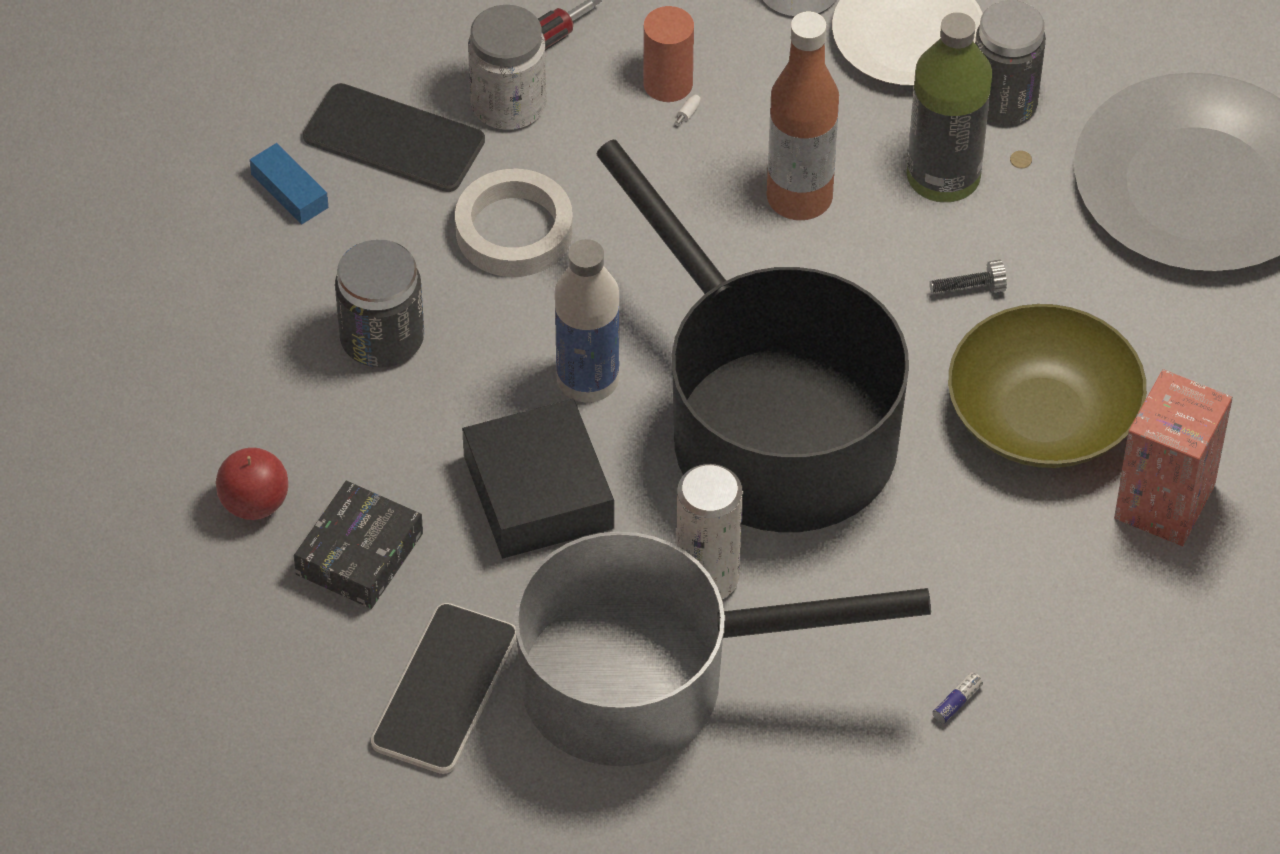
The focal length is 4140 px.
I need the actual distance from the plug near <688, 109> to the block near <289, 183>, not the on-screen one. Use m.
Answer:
I get 0.37 m.
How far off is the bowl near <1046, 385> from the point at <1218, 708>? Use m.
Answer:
Best guess: 0.35 m.
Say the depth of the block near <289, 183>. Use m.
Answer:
3.72 m or so.
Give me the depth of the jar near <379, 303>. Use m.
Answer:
Close to 3.55 m.
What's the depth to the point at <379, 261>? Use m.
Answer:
3.57 m or so.
